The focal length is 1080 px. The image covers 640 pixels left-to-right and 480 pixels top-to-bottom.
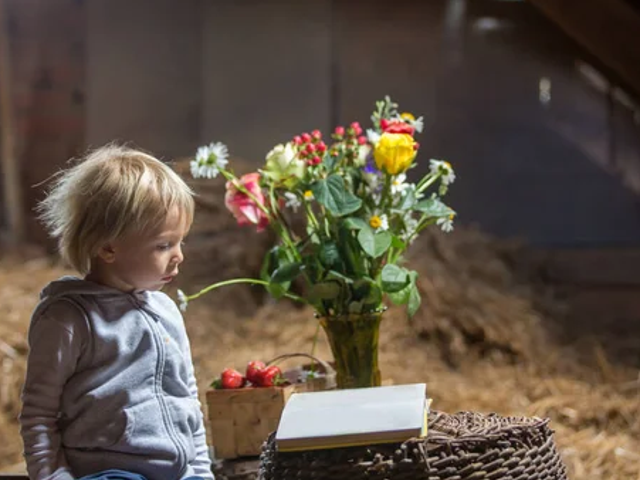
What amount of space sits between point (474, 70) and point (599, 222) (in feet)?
2.56

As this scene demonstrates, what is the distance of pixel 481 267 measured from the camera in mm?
3787

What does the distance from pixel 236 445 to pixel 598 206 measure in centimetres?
266

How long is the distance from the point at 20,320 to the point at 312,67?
147cm

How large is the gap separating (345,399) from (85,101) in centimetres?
298

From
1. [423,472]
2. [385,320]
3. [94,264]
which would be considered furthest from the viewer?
[385,320]

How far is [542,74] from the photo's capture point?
14.3ft

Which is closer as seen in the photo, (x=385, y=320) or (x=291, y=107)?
(x=385, y=320)

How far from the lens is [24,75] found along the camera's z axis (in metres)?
4.36

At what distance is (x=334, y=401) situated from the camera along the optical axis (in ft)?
5.19

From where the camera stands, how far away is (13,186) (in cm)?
430

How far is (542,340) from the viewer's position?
351 centimetres

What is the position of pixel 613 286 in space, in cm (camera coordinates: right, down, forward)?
(109, 17, 404)

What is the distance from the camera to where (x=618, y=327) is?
3.83 m

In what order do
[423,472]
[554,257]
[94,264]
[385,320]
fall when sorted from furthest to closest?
1. [554,257]
2. [385,320]
3. [94,264]
4. [423,472]

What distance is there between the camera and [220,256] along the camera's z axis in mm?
3465

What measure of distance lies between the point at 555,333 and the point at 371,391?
2.09 metres

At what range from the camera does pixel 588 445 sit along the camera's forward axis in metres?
2.80

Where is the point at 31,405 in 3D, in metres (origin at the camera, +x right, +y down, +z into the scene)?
(-0.44, 0.25, 1.64)

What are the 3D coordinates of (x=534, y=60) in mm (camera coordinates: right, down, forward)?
(860, -721, 4366)

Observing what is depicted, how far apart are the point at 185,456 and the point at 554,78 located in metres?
3.03

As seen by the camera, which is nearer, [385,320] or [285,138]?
[385,320]

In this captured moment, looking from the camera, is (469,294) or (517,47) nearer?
(469,294)
